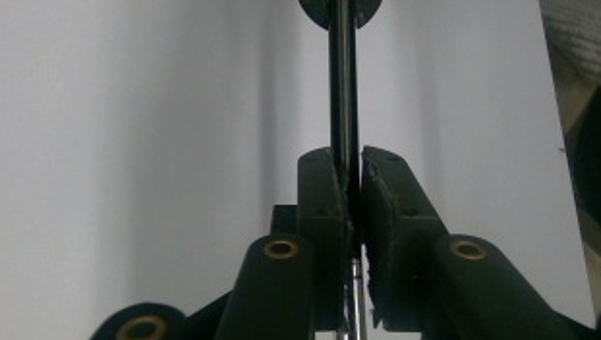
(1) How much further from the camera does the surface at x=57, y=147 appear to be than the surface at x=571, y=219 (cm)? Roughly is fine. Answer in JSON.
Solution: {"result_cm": 4}
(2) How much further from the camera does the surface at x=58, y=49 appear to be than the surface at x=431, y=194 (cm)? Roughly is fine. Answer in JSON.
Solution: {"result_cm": 3}
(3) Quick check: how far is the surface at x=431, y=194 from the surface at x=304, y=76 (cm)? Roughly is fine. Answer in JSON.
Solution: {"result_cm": 9}
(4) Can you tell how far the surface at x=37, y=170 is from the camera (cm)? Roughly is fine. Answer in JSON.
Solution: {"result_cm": 22}
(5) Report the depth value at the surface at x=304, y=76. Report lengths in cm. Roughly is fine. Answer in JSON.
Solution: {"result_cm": 21}
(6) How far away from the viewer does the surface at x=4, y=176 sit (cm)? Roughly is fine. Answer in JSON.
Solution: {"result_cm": 23}
